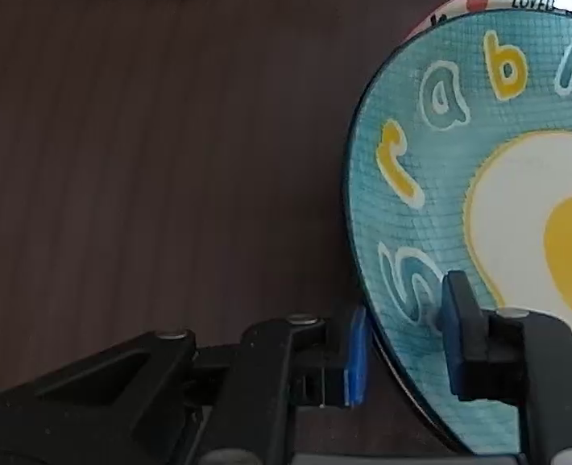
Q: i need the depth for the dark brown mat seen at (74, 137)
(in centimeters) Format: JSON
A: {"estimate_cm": 20.7}
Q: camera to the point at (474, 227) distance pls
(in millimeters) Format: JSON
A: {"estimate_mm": 178}
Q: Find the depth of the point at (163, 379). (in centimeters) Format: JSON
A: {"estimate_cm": 8.5}
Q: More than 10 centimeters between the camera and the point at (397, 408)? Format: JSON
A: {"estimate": true}
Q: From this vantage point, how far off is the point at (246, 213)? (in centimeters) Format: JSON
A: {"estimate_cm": 21.2}
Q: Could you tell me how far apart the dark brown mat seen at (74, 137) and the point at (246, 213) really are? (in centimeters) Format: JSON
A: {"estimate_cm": 6.9}
